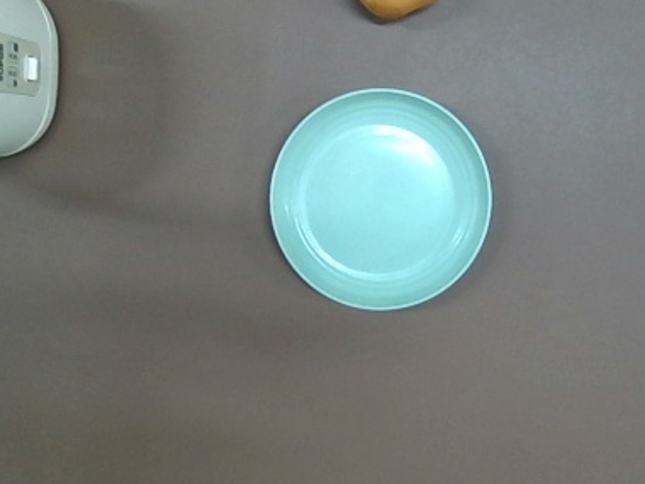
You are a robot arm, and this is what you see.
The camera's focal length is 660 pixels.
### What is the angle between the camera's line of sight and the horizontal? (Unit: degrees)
80

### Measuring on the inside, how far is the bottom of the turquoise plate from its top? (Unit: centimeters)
1.5

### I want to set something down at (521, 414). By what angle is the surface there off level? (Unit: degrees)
0

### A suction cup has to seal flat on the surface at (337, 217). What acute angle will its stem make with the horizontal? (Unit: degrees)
89

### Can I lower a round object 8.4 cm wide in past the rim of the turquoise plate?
yes

